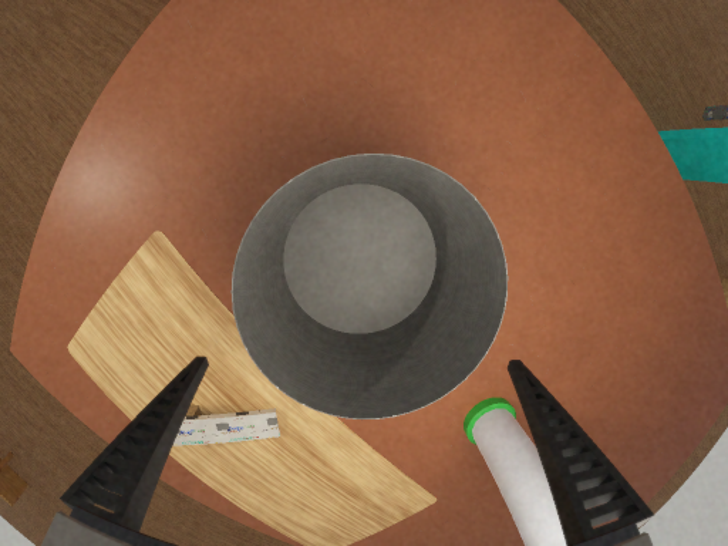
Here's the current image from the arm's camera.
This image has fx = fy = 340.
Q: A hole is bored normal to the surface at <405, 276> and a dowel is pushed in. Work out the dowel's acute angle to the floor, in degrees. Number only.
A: 90
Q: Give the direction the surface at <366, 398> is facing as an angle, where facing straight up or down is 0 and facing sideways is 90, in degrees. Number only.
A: 85
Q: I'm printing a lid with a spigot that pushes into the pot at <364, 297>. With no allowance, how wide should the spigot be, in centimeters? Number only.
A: 23.3
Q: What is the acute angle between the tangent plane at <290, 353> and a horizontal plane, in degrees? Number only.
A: 83
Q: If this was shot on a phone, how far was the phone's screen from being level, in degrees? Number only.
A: 15
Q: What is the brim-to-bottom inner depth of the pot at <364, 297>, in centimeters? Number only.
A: 15.6
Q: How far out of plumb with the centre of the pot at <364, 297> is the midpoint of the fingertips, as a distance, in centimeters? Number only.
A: 4.1
